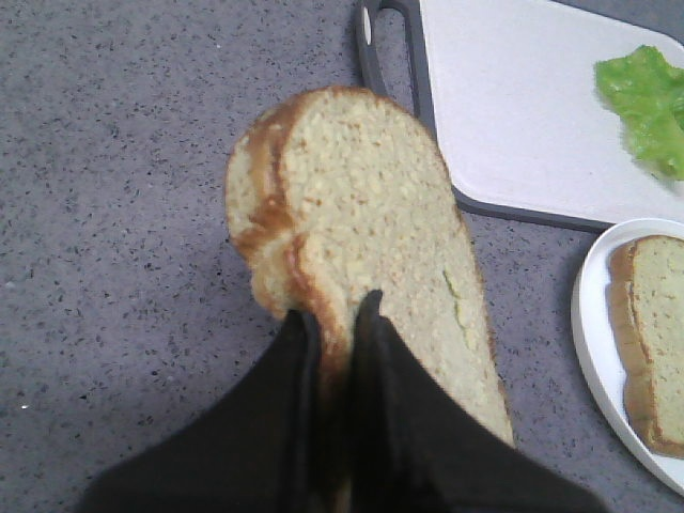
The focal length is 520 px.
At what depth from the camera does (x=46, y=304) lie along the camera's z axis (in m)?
0.233

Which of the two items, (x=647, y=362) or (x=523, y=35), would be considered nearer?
(x=647, y=362)

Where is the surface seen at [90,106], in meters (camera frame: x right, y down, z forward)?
(-0.138, -0.069, 0.290)

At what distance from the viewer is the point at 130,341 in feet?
0.776

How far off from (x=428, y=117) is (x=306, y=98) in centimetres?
23.9

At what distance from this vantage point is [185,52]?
0.330 metres

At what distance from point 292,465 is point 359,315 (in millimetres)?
56

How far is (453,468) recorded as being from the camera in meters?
0.063

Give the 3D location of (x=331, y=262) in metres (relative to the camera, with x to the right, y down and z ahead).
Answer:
(-0.003, 0.007, 0.123)

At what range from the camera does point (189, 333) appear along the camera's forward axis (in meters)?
0.246

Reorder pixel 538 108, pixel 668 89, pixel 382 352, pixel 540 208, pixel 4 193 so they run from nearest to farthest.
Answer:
pixel 382 352 → pixel 4 193 → pixel 540 208 → pixel 538 108 → pixel 668 89

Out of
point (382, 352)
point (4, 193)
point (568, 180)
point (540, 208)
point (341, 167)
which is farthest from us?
point (568, 180)

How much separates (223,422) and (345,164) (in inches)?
3.24

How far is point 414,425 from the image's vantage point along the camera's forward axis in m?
0.074

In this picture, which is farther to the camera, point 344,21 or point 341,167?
point 344,21

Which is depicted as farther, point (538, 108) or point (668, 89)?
point (668, 89)

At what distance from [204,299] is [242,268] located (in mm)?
25

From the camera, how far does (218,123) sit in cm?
31.1

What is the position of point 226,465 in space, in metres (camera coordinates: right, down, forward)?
(-0.014, 0.027, 0.061)

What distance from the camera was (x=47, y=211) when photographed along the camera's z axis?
0.254 metres

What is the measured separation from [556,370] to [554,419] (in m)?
0.028

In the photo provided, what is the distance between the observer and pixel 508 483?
6.1cm

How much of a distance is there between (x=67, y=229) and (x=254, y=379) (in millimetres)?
203
